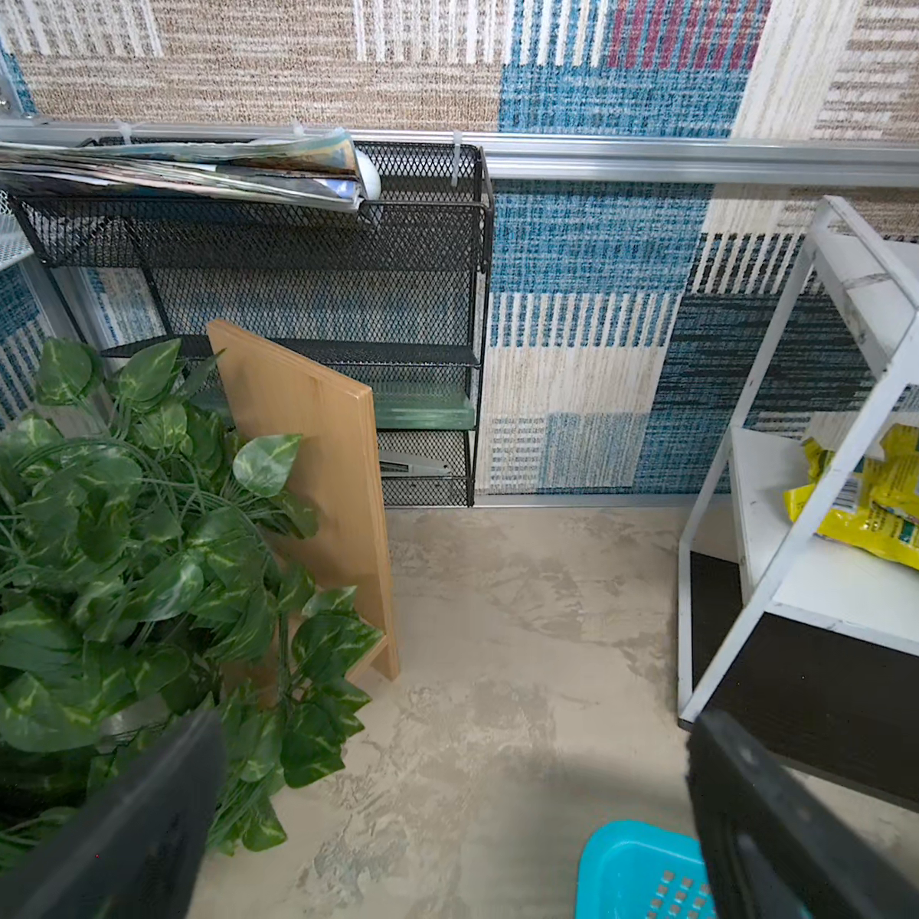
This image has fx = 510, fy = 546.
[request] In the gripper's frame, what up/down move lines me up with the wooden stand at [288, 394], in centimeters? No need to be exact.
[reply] 4 cm down
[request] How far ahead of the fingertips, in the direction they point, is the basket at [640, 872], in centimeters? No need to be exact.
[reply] approximately 11 cm
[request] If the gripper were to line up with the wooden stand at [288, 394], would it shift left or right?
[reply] left
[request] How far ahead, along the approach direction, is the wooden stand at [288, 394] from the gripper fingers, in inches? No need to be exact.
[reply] approximately 10 in
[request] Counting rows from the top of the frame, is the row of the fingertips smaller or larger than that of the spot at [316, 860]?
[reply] smaller
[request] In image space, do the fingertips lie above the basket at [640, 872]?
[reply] yes
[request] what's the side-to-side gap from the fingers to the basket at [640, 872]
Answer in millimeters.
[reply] 109 mm to the right
